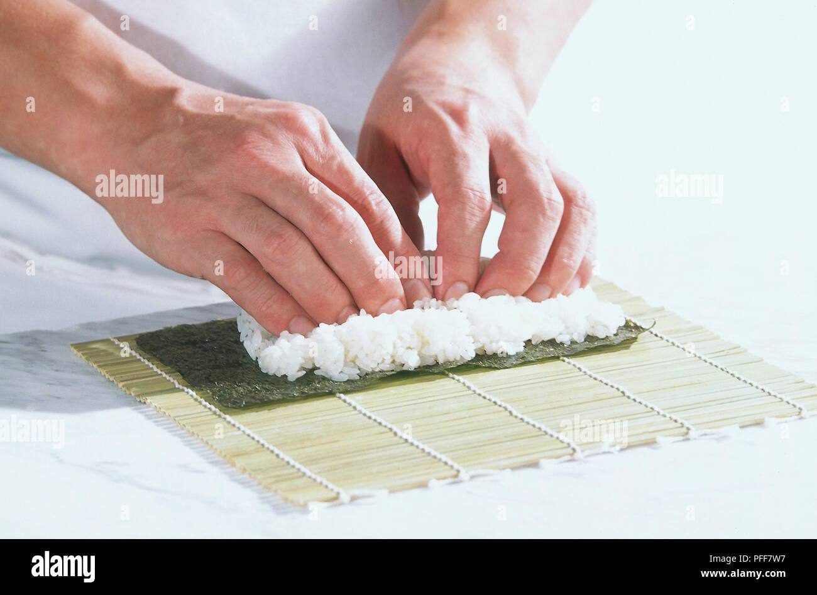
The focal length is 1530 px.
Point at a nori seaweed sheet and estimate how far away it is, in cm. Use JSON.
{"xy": [250, 384], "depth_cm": 63.0}
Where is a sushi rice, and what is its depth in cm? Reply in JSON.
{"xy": [430, 333], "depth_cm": 64.5}
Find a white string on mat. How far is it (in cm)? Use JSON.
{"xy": [240, 426], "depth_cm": 59.7}
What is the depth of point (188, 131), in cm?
65.3
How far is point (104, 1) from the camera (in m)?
0.751
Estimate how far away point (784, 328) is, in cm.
71.9
